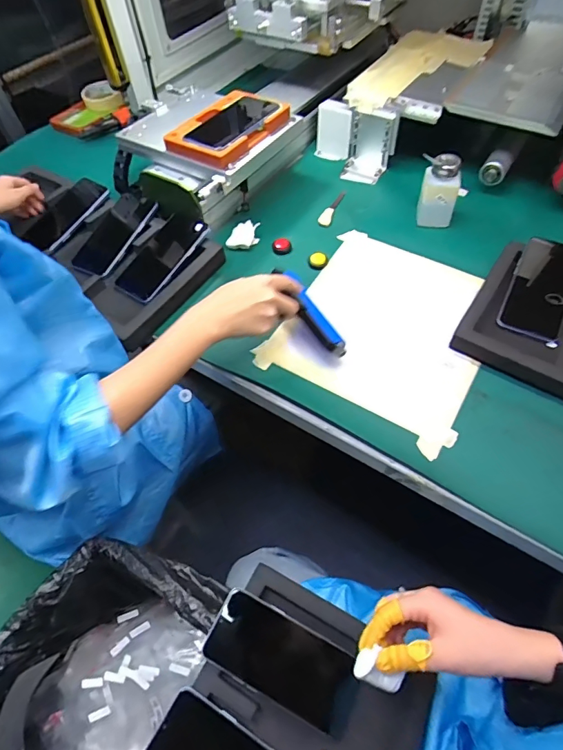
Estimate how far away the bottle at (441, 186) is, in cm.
71.4
